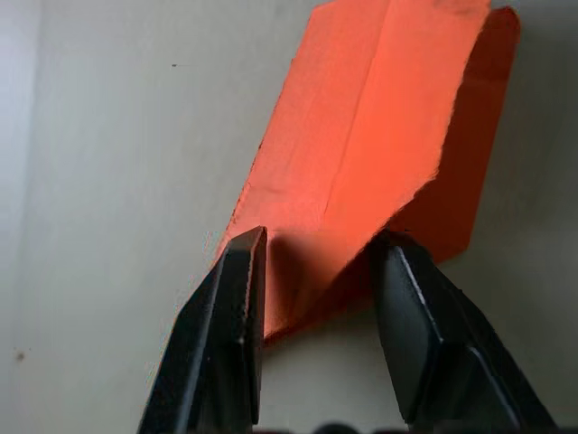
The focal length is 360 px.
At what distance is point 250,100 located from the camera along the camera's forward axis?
0.14m

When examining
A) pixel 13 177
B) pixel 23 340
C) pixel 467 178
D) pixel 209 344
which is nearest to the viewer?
pixel 209 344

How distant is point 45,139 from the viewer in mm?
165

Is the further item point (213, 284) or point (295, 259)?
point (295, 259)

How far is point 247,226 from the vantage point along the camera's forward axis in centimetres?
11.8

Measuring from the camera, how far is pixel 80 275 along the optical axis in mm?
134

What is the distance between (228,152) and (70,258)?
0.247 ft

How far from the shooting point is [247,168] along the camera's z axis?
12.7cm

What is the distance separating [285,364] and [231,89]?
102 mm

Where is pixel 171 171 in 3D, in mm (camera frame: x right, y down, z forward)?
(-46, -17, 136)

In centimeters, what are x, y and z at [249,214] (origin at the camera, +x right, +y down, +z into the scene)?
(-1.3, -0.1, 11.8)

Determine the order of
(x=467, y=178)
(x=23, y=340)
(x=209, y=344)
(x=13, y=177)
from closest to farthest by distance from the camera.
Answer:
(x=209, y=344) < (x=467, y=178) < (x=23, y=340) < (x=13, y=177)

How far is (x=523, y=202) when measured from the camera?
95 mm

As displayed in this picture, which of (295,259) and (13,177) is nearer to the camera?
(295,259)

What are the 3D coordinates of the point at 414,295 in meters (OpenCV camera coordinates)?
(0.023, 0.015, 0.067)

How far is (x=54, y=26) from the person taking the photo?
0.626 ft

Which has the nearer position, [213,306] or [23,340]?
[213,306]

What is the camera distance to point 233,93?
138mm

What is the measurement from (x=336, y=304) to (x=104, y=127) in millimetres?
127

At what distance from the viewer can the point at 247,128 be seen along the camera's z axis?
13.1 cm

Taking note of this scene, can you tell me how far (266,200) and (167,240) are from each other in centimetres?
4.1

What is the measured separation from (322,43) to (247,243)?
84 mm

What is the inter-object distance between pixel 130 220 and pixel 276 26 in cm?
9.6
